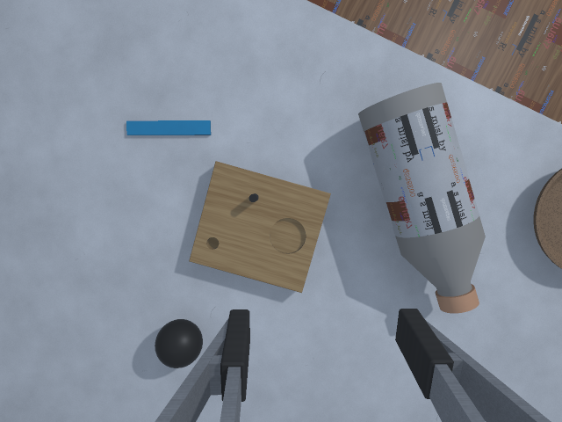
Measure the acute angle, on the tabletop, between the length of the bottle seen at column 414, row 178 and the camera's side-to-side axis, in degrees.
72°.
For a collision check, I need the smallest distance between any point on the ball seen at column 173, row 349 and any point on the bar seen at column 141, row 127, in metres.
0.160m.
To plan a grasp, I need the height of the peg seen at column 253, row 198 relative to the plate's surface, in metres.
0.018m.
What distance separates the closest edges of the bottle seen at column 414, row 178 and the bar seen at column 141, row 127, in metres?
0.126m.
